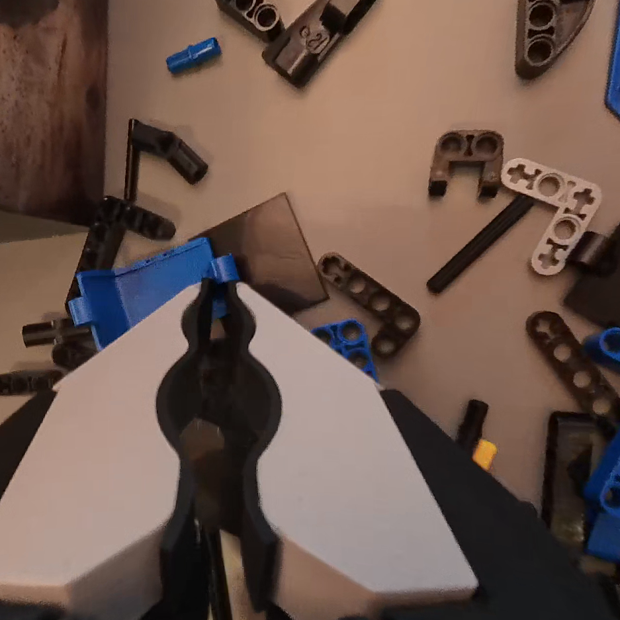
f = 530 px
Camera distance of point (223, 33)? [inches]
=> 6 inches
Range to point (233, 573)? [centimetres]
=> 16 centimetres
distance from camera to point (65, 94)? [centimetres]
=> 14 centimetres
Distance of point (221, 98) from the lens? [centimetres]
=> 16 centimetres
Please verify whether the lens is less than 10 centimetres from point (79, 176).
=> no
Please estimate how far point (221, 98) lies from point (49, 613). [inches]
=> 6 inches
